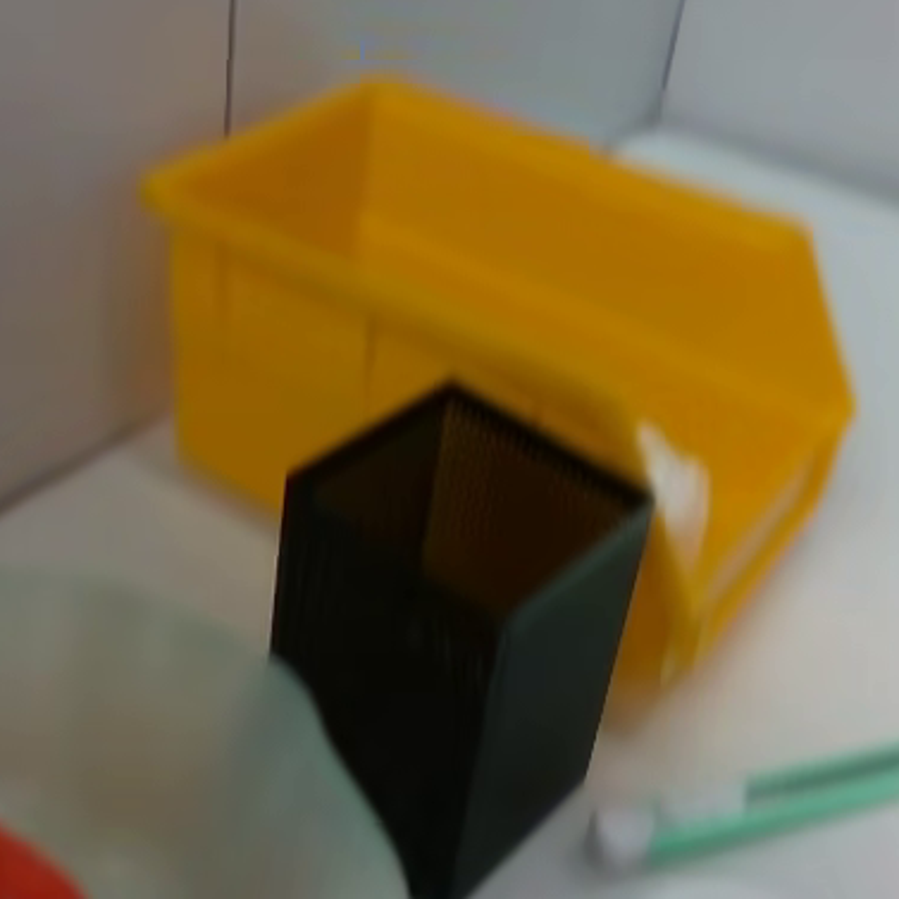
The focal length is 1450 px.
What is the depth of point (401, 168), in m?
0.582
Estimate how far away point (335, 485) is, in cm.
39.2
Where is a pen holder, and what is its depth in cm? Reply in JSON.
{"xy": [459, 554], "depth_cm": 44.1}
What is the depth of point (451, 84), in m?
0.664
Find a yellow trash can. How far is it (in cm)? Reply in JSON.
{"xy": [389, 242], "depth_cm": 59.9}
